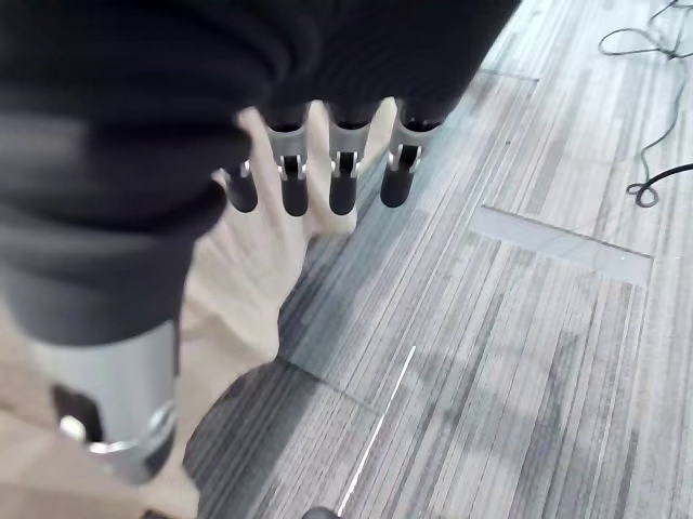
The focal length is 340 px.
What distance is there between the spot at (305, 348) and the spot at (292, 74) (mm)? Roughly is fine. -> About 575 mm.
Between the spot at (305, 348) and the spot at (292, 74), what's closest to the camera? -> The spot at (292, 74).
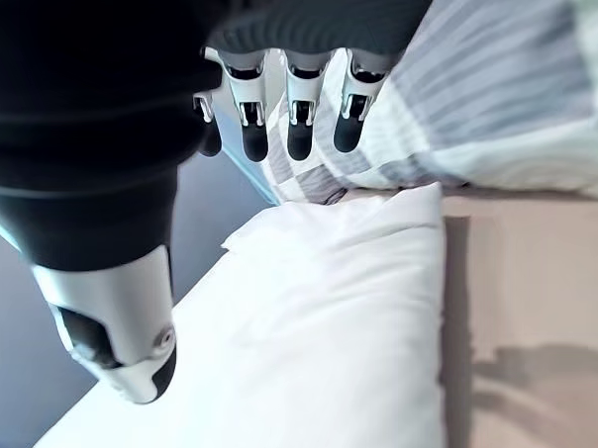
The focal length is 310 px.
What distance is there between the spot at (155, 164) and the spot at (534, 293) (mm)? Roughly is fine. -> About 270 mm.
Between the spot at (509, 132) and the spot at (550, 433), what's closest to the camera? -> The spot at (550, 433).
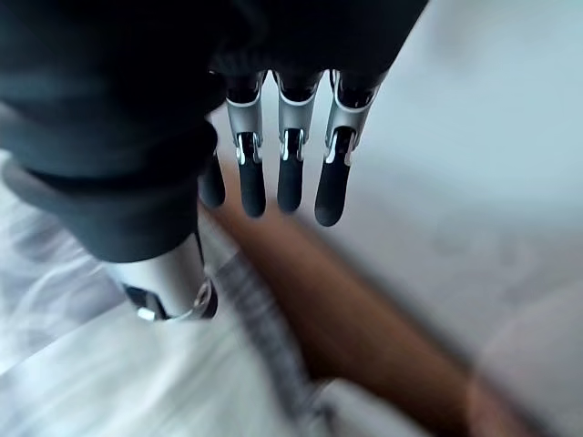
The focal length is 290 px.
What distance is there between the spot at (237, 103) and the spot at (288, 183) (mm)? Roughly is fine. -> About 59 mm.
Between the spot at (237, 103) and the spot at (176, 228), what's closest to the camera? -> The spot at (176, 228).
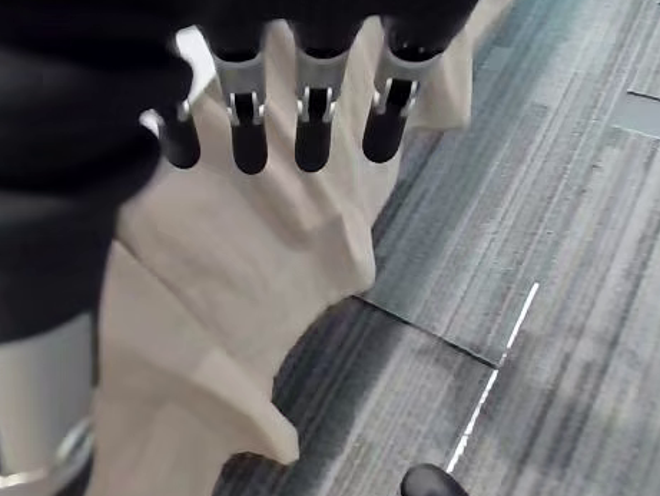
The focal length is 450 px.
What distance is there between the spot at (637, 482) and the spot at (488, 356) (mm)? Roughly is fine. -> About 203 mm.
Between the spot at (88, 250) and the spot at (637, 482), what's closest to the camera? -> The spot at (88, 250).
